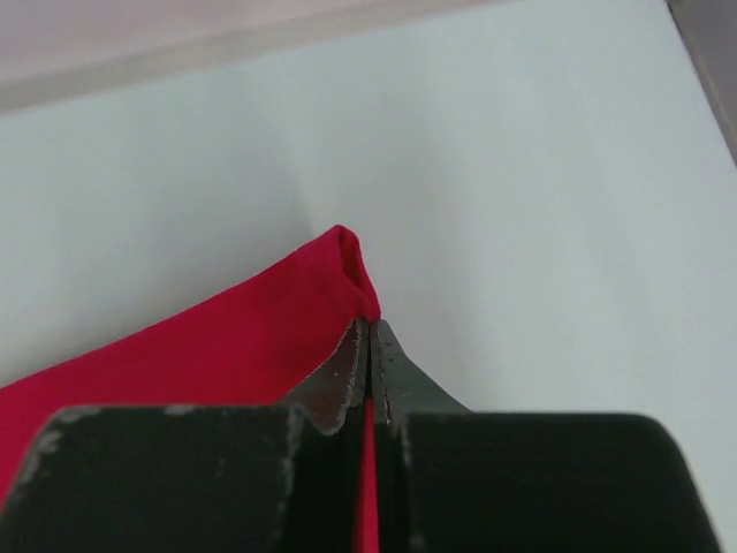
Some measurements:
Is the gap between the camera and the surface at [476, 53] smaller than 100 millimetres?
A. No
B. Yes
A
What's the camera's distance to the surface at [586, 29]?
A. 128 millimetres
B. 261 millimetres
B
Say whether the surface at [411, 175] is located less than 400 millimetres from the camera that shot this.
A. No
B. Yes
B
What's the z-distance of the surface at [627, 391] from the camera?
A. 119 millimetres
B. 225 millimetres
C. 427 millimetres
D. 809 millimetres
B
